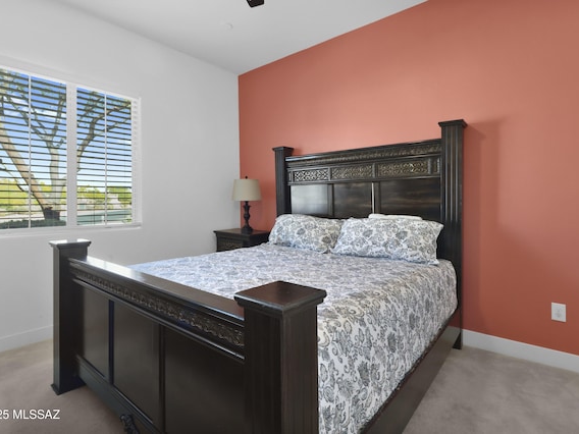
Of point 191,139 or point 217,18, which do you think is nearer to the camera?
point 217,18

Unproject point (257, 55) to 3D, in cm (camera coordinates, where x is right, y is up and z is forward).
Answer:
(-36, 181, 376)

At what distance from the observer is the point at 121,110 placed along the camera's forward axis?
3.30 metres

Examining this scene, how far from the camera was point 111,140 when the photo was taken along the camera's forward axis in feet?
10.6

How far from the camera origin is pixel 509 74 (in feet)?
7.83

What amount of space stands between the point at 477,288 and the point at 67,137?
3.61 meters

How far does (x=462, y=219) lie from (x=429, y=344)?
113cm

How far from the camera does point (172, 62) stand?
3629 millimetres

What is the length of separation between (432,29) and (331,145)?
131 centimetres

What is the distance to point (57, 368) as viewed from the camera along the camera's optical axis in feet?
6.70

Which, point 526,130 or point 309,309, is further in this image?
point 526,130

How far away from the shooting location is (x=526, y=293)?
2.36 m

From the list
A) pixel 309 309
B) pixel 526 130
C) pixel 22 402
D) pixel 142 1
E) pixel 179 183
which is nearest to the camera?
pixel 309 309

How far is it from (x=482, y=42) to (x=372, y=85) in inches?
36.6

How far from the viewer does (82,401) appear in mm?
1931

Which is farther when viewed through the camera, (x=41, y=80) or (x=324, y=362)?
(x=41, y=80)

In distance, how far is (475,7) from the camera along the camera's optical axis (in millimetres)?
2525

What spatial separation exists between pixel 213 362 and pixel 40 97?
2.84 m

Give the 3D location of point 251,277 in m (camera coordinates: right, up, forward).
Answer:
(-0.22, -0.35, 1.93)

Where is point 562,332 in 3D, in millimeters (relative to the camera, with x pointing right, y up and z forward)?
(1858, -788, 2225)

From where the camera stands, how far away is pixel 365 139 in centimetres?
317

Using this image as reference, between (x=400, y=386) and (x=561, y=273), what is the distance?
157 centimetres

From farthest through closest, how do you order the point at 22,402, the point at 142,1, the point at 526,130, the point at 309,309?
the point at 142,1 > the point at 526,130 > the point at 22,402 > the point at 309,309
